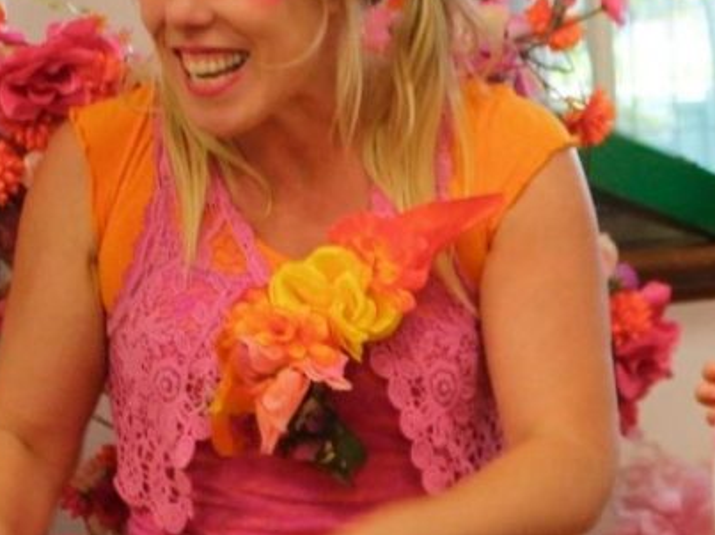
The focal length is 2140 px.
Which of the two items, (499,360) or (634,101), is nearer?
(499,360)

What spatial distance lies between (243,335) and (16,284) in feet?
0.89

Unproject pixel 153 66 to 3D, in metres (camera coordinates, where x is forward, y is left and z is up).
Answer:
(1.95, 0.18, 0.18)

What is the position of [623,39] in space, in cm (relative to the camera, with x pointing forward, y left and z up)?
(285, -36, 31)

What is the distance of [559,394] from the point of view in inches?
68.8

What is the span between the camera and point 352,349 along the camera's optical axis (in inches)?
67.6

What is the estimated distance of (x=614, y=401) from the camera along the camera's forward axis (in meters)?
1.81

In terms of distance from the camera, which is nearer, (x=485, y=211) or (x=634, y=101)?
(x=485, y=211)

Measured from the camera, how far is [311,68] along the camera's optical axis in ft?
5.91

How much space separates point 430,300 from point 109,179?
304 mm

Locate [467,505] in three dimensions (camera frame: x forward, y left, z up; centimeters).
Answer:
(164, -8, -18)

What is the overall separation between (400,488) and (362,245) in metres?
0.22

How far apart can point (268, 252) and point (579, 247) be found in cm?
27

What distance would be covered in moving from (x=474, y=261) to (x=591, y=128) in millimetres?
371

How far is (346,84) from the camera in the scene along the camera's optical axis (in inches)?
71.5

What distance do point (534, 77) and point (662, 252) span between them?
57cm

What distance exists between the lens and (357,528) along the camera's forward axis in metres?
1.52

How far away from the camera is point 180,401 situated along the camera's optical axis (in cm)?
180

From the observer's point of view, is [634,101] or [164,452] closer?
[164,452]

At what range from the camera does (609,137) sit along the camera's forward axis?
8.48 ft

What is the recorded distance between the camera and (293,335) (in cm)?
170
